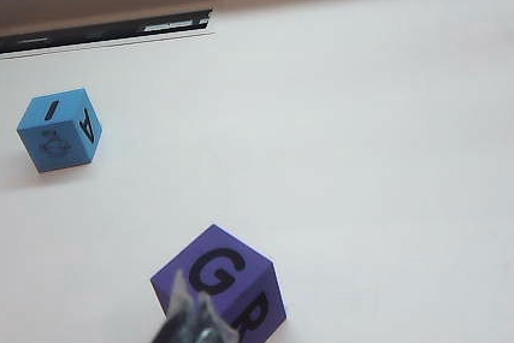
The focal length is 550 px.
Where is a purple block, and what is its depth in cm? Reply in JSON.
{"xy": [222, 267], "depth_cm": 30.7}
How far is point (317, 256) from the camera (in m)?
0.363
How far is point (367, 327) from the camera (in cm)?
31.5
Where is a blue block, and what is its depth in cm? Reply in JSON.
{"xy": [59, 129], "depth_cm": 47.6}
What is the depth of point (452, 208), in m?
0.375
